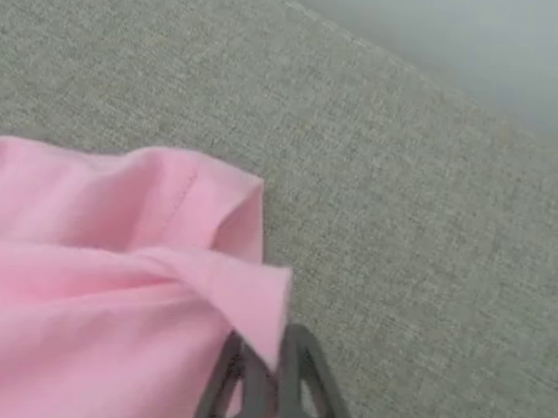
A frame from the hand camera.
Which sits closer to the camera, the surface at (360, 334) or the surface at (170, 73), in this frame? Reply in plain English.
Between the surface at (170, 73) and the surface at (360, 334), the nearer to the camera turns out to be the surface at (360, 334).
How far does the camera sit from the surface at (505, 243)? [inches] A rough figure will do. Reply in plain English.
From the viewpoint of this photo, the surface at (505, 243) is 7 inches away.
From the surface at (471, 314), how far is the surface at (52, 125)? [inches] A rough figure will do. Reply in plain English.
distance from the surface at (471, 314) to the surface at (52, 125) is roughly 5 inches
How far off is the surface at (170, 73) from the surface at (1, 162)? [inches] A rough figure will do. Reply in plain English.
Measured in 3D, the distance from the surface at (1, 162) to the surface at (170, 73) is 2 inches.
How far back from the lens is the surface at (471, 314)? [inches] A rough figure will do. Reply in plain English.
The distance from the camera to the surface at (471, 314) is 7 inches.
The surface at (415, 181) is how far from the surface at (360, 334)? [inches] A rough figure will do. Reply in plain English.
The Euclidean distance from the surface at (360, 334) to the surface at (415, 181) measures 2 inches.
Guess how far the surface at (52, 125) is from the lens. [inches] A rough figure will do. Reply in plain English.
The surface at (52, 125) sits 7 inches from the camera.
